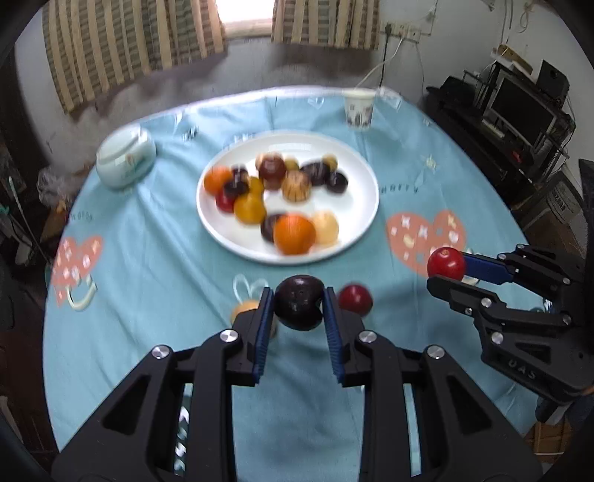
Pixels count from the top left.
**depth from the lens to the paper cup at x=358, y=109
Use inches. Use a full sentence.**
Relative to the camera, the paper cup at x=358, y=109 sits at a depth of 15.8 in.

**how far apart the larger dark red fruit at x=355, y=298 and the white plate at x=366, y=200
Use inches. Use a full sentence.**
A string stretched from the larger dark red fruit at x=355, y=298 to the white plate at x=366, y=200 would measure 5.8 in.

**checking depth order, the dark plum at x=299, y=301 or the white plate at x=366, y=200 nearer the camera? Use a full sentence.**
Of the two, the dark plum at x=299, y=301 and the white plate at x=366, y=200, the one nearest the camera is the dark plum.

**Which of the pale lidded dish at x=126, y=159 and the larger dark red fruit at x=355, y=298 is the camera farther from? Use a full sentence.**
Of the pale lidded dish at x=126, y=159 and the larger dark red fruit at x=355, y=298, the one sitting further away is the pale lidded dish.

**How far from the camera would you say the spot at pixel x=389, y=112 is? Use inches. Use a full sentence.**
The range from the camera to the spot at pixel x=389, y=112 is 19.5 in.

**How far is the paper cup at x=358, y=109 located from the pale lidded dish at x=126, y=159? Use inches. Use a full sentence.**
The real-world distance between the paper cup at x=358, y=109 and the pale lidded dish at x=126, y=159 is approximately 17.9 in.

